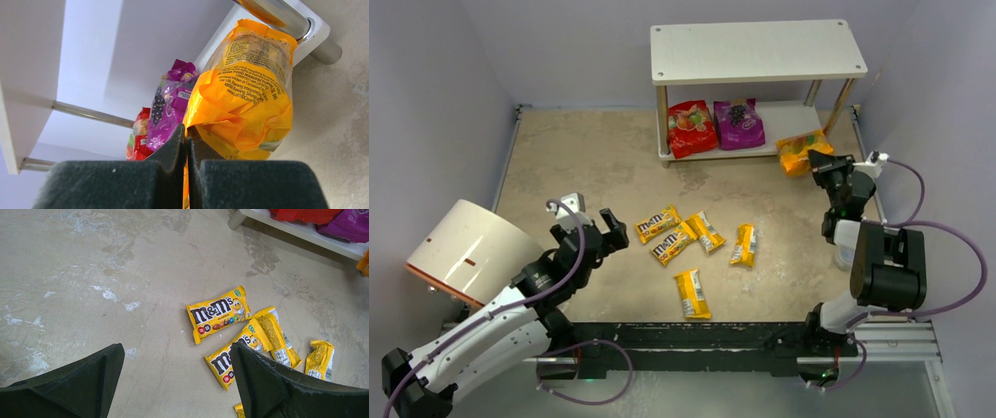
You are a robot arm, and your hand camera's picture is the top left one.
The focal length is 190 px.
Q: Along the viewing direction, how far away is pixel (138,121)? Tell me briefly.
A: Estimated at 443 millimetres.
Q: Along the viewing direction, how far away is the orange candy bag located at (244,100)? Tell me briefly.
A: Estimated at 113 millimetres.
Q: Along the viewing direction, how far away is pixel (133,194)? Tell me briefly.
A: Estimated at 31 millimetres.
Q: Along the viewing direction, how far away is pixel (131,159)? Tell me briefly.
A: Estimated at 433 millimetres.
Q: Along the viewing direction, how far away is the red bag located at (137,139)? Tell me briefly.
A: Estimated at 404 millimetres.
Q: Along the viewing direction, how far away is pixel (238,104)? Tell me briefly.
A: Estimated at 113 millimetres.
Q: Looking at this photo, is pixel (77,124) or pixel (312,137) farther from where the picture was taken? Tell me briefly.
A: It would be pixel (77,124).
Q: At what distance from the camera does pixel (292,135) appear? Tell me briefly.
A: It's roughly 248 millimetres from the lens.
